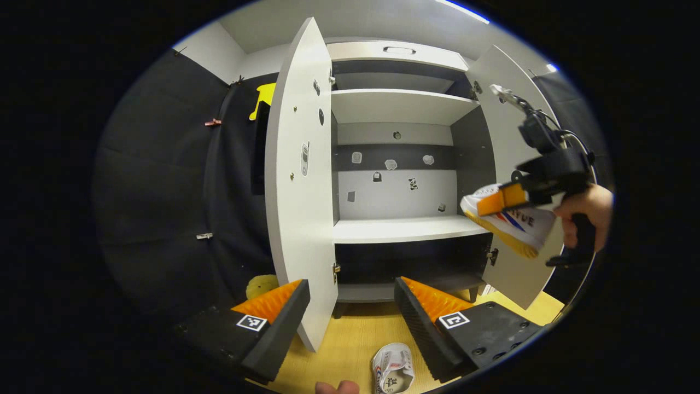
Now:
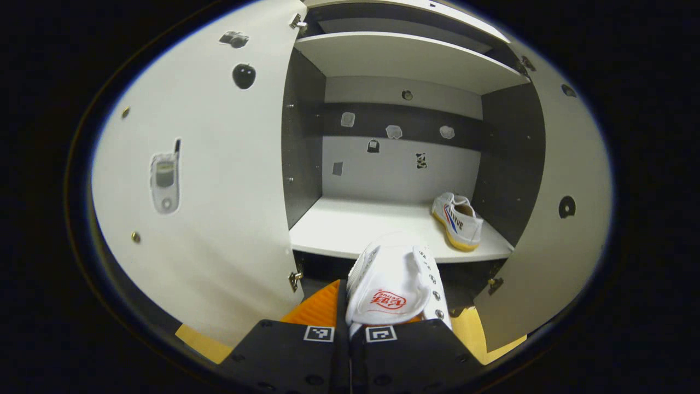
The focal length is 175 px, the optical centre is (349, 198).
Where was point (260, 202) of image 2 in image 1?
[323, 197]
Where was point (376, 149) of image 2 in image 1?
[379, 178]
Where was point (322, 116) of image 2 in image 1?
[339, 155]
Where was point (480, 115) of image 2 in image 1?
[451, 142]
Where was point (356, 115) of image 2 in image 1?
[362, 154]
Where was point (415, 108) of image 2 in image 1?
[404, 144]
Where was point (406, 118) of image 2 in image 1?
[398, 153]
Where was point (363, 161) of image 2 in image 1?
[370, 189]
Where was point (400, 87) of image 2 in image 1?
[391, 130]
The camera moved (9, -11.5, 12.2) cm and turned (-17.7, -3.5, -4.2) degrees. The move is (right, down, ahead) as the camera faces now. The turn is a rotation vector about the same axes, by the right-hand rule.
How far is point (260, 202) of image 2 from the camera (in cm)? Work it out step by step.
Match in image 1: (323, 197)
Lens distortion: too large to triangulate
Estimated depth ≈ 20.8 cm
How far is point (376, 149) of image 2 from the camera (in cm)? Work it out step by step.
Match in image 1: (379, 178)
Lens distortion: too large to triangulate
Estimated depth ≈ 47.7 cm
